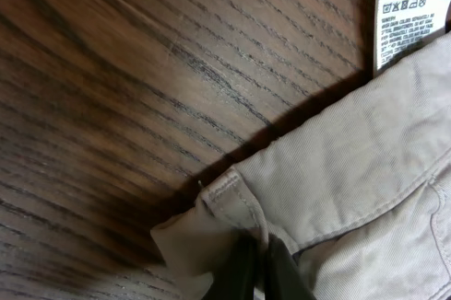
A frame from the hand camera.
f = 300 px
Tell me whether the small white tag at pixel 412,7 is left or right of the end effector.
right

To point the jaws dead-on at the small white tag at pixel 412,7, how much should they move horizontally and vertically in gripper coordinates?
right: 4.8 cm, up: 7.0 cm

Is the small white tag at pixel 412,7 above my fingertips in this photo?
yes

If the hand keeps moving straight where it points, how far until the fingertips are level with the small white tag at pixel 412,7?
3.1 cm

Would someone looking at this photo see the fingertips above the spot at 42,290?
yes

